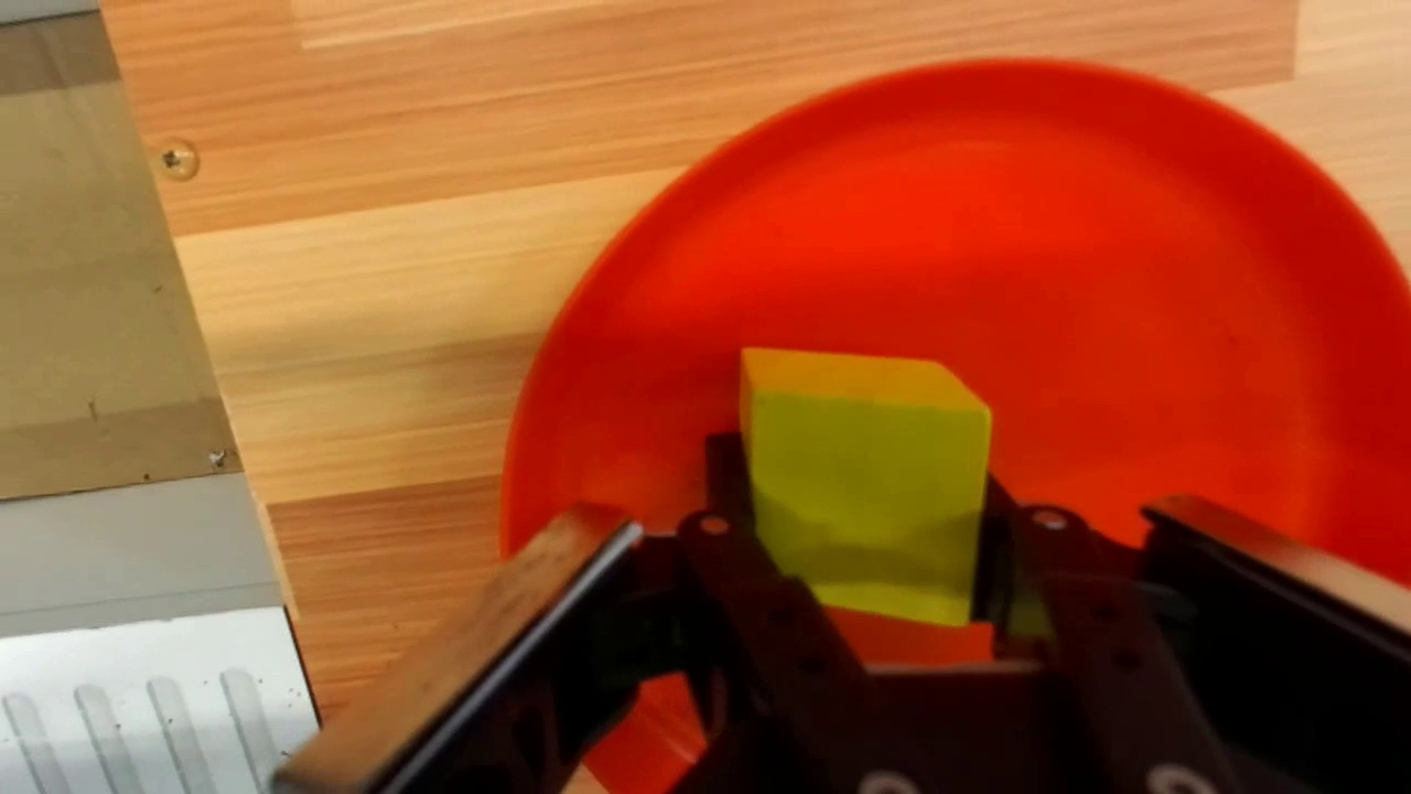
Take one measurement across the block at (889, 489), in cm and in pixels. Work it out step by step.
True span ≈ 4.0 cm
Endpoints: (750, 478), (984, 498)
Span in the image = √((984 - 750)² + (498 - 478)²) = 235 px
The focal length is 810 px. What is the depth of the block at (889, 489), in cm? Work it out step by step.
Depth = focal length · true span / span in the image = 810 · 4.0 / 235 = 13.8 cm
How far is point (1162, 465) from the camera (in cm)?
19.2
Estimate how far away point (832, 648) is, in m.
0.090
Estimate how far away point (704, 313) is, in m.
0.183
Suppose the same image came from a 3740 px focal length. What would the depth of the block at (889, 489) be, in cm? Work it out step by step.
Depth = focal length · true span / span in the image = 3740 · 4.0 / 235 = 63.7 cm
